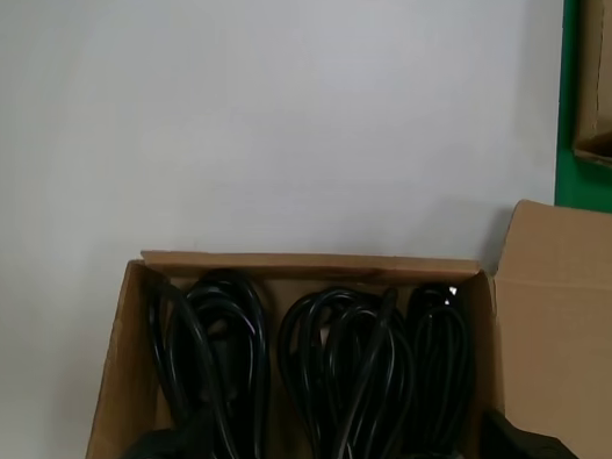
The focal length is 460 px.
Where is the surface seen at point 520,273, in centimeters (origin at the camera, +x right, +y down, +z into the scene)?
(12.0, 2.5, 24.8)

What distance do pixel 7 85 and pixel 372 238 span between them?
0.807 ft

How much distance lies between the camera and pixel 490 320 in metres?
0.228

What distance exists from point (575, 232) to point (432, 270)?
0.351 ft

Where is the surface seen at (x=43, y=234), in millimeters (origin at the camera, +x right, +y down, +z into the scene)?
(-154, 3, 271)

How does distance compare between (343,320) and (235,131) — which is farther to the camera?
(235,131)

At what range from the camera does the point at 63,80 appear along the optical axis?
11.42 inches

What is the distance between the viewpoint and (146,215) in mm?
278

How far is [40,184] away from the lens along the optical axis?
277 mm

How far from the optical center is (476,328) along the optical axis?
23.9 cm

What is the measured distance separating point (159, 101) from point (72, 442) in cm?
20.5

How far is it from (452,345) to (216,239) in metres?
0.148

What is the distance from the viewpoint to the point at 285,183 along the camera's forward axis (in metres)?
0.288

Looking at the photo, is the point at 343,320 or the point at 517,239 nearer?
the point at 343,320

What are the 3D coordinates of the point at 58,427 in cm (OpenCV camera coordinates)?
(-13.6, 10.9, 25.2)

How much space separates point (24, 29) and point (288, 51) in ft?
0.551

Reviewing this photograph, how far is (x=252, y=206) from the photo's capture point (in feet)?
0.930

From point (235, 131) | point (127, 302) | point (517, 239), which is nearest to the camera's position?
point (127, 302)

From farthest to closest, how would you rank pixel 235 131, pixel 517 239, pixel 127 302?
pixel 235 131 → pixel 517 239 → pixel 127 302

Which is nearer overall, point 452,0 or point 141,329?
point 141,329

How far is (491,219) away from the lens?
0.294 metres

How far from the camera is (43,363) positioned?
258 millimetres

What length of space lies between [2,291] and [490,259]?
29.3 cm
